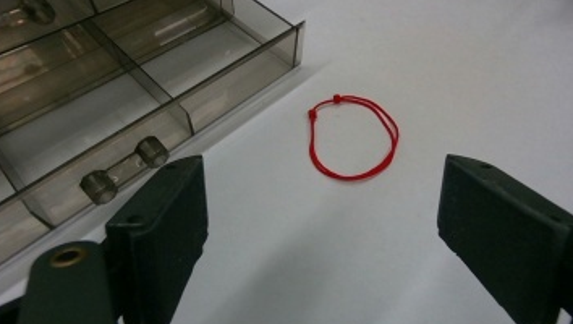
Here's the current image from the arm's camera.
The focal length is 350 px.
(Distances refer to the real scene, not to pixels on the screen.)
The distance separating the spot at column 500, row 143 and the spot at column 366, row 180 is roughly 8 cm.
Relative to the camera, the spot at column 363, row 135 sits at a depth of 19 cm.
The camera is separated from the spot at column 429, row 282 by 14 cm.
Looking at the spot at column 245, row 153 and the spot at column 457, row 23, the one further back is the spot at column 457, row 23.
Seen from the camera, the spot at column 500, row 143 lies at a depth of 19 cm.
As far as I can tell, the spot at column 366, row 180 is 17 cm from the camera.
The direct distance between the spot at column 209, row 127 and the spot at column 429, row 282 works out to 13 cm.
